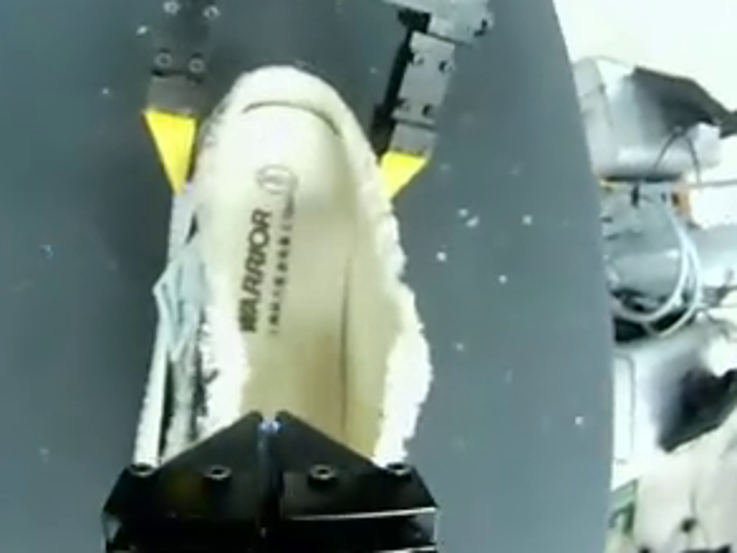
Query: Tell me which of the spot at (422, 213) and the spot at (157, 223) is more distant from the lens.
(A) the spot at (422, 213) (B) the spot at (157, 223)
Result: A
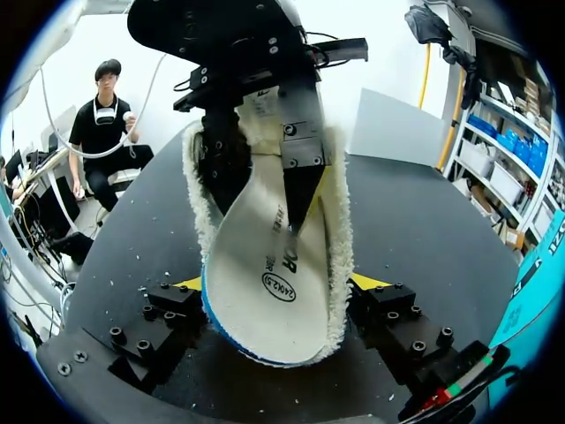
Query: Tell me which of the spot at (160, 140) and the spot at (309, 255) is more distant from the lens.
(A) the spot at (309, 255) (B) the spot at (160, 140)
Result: B
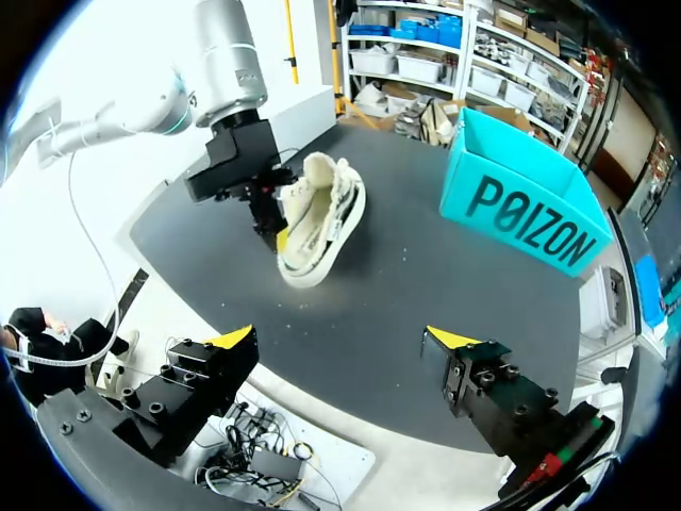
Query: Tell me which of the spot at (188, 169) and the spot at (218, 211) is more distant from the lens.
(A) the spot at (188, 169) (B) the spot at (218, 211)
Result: A
